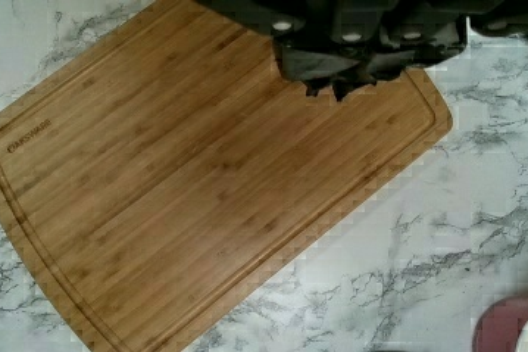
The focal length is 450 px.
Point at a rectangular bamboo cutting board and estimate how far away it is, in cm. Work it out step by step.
Position in the image: (186, 183)
Endpoints: (114, 31), (293, 258)
Apparent span = sqrt((293 - 114)**2 + (258 - 31)**2) = 289 px
Real span ~ 29.7 cm
Depth = focal length * real span / apparent span = 450 * 29.7 / 289 = 46.2 cm
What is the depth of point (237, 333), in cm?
43.0
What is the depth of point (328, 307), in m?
0.432
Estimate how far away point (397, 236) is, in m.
0.442
